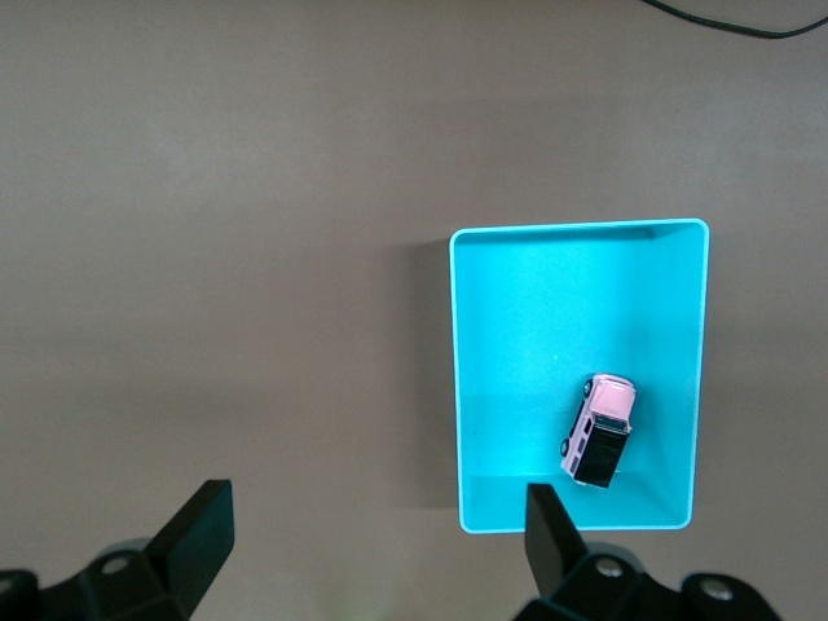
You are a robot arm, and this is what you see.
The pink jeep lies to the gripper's right.
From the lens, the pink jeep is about 0.548 meters away.
